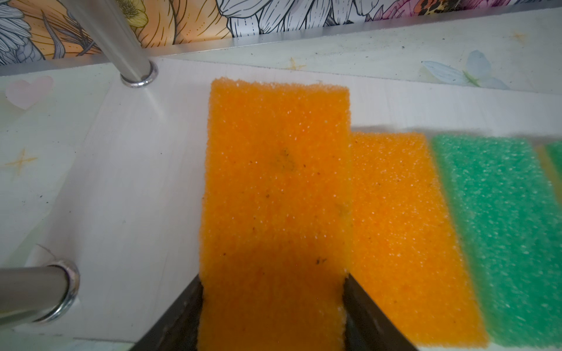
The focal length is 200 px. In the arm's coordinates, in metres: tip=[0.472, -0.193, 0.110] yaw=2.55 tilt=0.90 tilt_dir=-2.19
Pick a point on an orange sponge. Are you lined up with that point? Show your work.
Orange sponge: at (299, 143)
Where the gripper would land if lowered vertically: (271, 279)
Offset right in the image ≈ 0.011 m
Offset up in the image ≈ 0.051 m
Image right, in the arm's axes = (cos(yaw), sin(yaw)) = (cos(2.55), sin(2.55)) = (-0.830, 0.558)
Image up, in the arm's axes = (-sin(yaw), cos(yaw)) = (-0.558, -0.830)
Move = offset right × image right + offset up × image up = 0.011 × (-0.830, 0.558) + 0.051 × (-0.558, -0.830) = (-0.038, -0.036) m
Target = tip + move = (0.472, -0.193) + (-0.038, -0.036) = (0.434, -0.229) m
Distance to move = √((-0.038)² + (-0.036)²) = 0.052 m
Lined up (within 0.02 m)? 0.052 ≥ 0.02, so no
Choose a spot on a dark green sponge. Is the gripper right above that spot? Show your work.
Dark green sponge: at (506, 212)
Where the gripper would land if lowered vertically: (271, 279)
Offset right in the image ≈ 0.145 m
Offset up in the image ≈ 0.033 m
Image right, in the arm's axes = (cos(yaw), sin(yaw)) = (cos(2.55), sin(2.55)) = (-0.830, 0.558)
Image up, in the arm's axes = (-sin(yaw), cos(yaw)) = (-0.558, -0.830)
Move = offset right × image right + offset up × image up = 0.145 × (-0.830, 0.558) + 0.033 × (-0.558, -0.830) = (-0.139, 0.054) m
Target = tip + move = (0.472, -0.193) + (-0.139, 0.054) = (0.333, -0.139) m
Distance to move = √((-0.139)² + 0.054²) = 0.149 m
Lined up (within 0.02 m)? 0.149 ≥ 0.02, so no
